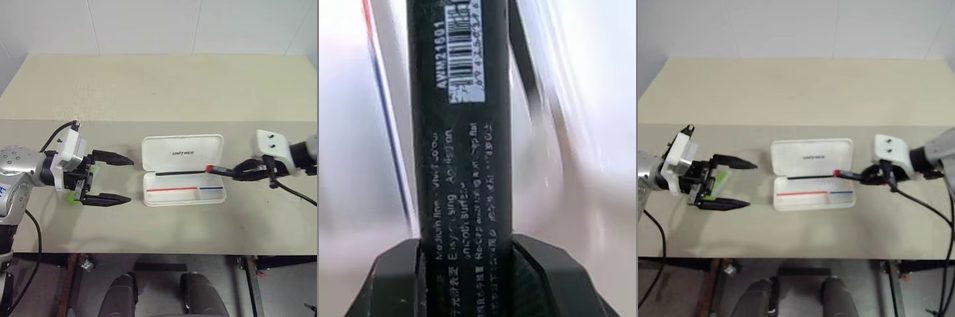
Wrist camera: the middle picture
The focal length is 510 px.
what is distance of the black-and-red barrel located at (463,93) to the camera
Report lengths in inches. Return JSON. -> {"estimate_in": 3.4}
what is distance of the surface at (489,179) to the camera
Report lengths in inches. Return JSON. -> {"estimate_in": 3.4}
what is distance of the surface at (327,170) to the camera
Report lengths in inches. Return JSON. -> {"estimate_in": 5.9}
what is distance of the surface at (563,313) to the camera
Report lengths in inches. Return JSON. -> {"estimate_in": 2.7}
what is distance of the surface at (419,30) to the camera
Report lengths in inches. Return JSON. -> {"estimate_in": 3.4}
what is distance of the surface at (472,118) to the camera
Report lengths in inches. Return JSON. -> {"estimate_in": 3.4}
